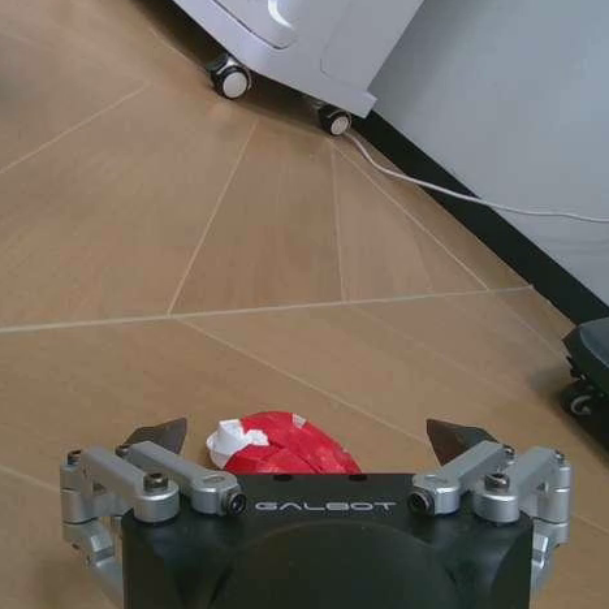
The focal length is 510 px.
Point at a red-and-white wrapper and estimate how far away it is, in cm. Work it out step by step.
Location: (272, 445)
Opposite edges: (208, 443), (338, 443)
Size in pixels = 338 - 208 = 130 px
Real size ≈ 6.6 cm
Depth = focal length · real size / size in pixels = 510 · 6.6 / 130 = 25.9 cm
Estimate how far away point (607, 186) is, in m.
0.865
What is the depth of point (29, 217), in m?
0.324
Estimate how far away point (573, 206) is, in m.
0.901
